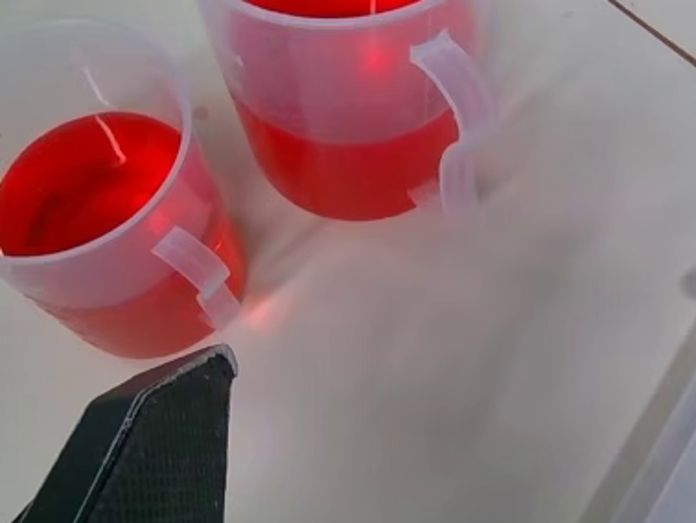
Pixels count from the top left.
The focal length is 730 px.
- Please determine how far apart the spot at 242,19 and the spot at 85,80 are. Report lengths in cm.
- ~5.9 cm
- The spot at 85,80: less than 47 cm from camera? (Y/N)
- Y
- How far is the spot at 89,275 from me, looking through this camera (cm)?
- ~19.9 cm
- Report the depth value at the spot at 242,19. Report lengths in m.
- ~0.200 m
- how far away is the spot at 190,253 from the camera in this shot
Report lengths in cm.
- ~21.9 cm
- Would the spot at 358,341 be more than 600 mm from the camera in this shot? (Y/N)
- N
